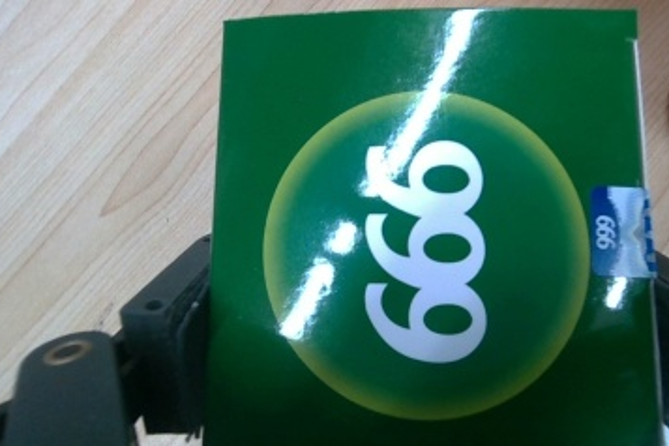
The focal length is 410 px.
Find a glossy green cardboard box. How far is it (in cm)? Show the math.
Position in the image: (433, 248)
Opposite edges: (213, 227), (648, 229)
Apparent span = sqrt((648 - 213)**2 + (229 - 227)**2) = 435 px
Physical span ~ 6.5 cm
Distance = focal length * physical span / apparent span = 410 * 6.5 / 435 = 6.1 cm
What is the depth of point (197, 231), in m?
0.148
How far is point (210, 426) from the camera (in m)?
0.063
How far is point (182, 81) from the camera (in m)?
0.155
